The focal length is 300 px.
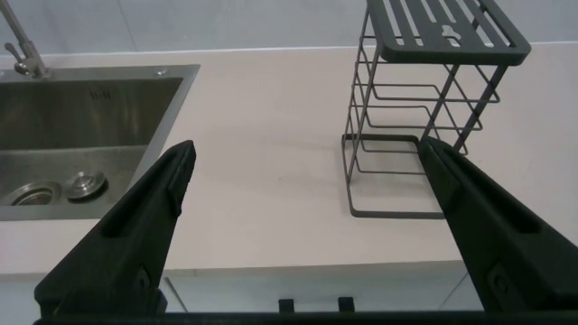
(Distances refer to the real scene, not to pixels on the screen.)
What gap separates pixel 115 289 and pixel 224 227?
0.862 feet

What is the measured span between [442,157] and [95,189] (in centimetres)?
63.2

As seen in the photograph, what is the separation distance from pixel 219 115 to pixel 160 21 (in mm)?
350

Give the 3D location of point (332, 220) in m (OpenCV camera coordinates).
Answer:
(0.051, 0.059, 0.326)

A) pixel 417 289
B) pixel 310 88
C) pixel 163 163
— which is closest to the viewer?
pixel 163 163

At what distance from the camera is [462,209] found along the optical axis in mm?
97

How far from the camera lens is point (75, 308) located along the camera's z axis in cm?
6.1

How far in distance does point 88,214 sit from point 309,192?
0.858 ft

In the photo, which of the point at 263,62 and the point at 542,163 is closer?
the point at 542,163

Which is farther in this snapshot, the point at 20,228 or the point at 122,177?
the point at 122,177

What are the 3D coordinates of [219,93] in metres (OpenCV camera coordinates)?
(-0.124, -0.136, 0.539)

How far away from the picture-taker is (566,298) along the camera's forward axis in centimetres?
6.1

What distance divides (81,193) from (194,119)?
289mm

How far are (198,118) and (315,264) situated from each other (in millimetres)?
312

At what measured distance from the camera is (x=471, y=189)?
0.093 meters

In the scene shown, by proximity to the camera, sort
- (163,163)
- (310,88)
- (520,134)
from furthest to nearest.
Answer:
1. (310,88)
2. (520,134)
3. (163,163)

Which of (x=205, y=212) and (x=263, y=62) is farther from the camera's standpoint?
(x=263, y=62)

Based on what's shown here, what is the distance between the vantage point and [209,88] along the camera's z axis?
551 mm

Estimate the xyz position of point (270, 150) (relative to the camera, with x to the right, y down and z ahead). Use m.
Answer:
(-0.023, -0.024, 0.417)

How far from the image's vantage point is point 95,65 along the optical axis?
658 mm

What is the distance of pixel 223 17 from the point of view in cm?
66.2

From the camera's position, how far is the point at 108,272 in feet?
0.217

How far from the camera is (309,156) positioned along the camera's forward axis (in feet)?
1.329
